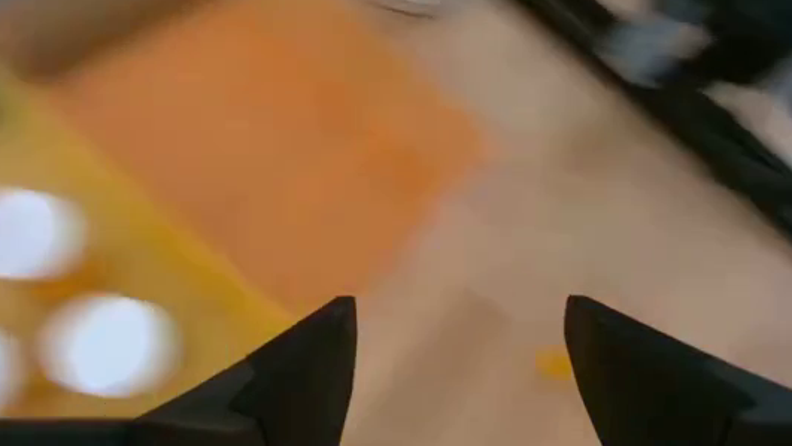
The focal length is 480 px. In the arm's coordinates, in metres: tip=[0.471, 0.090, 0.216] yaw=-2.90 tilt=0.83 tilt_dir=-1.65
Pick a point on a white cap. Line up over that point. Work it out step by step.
White cap: pixel (14, 237)
Spot straight below the gripper: (323, 405)
Error right in the image ~ -0.157 m
Error up in the image ~ 0.062 m
Image right, in the arm's axes = (cos(yaw), sin(yaw)) = (cos(-2.90), sin(-2.90)) = (-0.971, -0.239)
Image up, in the arm's axes = (-sin(yaw), cos(yaw)) = (0.239, -0.971)
Move = error right * image right + error up * image up = -0.157 * (-0.971, -0.239) + 0.062 * (0.239, -0.971) = (0.167, -0.023) m
New position = tip + move = (0.471, 0.090) + (0.167, -0.023) = (0.638, 0.067) m
Distance to move = sqrt(0.167**2 + (-0.023)**2) = 0.169 m
Lined up to begin with (within 0.02 m)? 0.169 >= 0.02, so no
